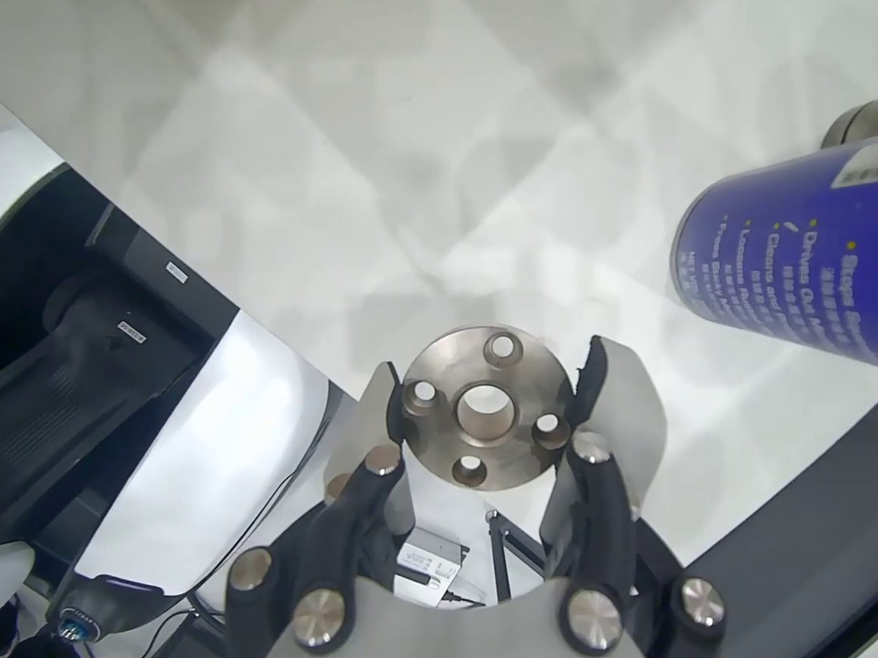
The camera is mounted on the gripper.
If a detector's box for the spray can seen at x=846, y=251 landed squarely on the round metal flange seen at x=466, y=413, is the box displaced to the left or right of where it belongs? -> left
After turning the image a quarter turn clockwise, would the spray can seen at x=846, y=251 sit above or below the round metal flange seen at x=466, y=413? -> below
